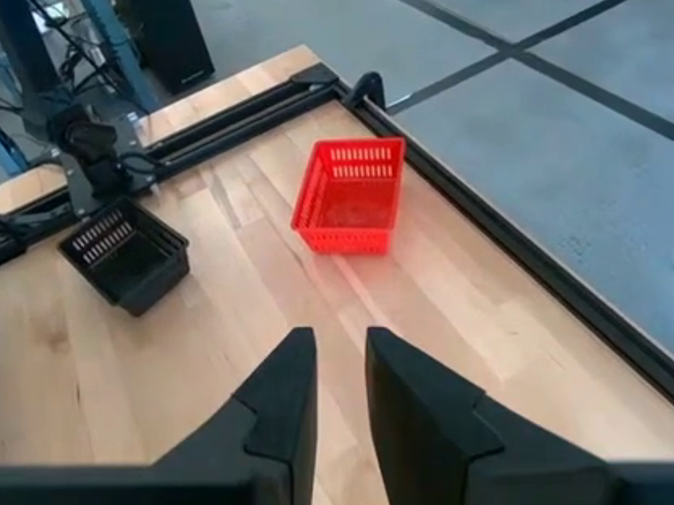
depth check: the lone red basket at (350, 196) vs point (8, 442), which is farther lone red basket at (350, 196)
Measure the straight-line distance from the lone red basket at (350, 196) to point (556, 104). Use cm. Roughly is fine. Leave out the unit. 155
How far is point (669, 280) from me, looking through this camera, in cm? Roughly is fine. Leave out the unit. 144
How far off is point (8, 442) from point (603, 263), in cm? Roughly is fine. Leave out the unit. 146
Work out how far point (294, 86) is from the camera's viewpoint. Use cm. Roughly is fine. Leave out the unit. 83
